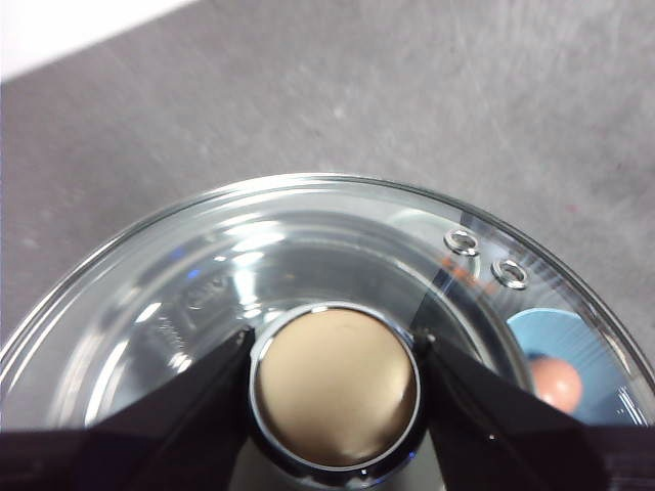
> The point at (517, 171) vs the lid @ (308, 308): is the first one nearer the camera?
no
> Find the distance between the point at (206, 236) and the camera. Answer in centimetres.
19.6
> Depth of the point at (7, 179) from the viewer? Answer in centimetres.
45.3
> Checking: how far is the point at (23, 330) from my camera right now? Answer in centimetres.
16.3
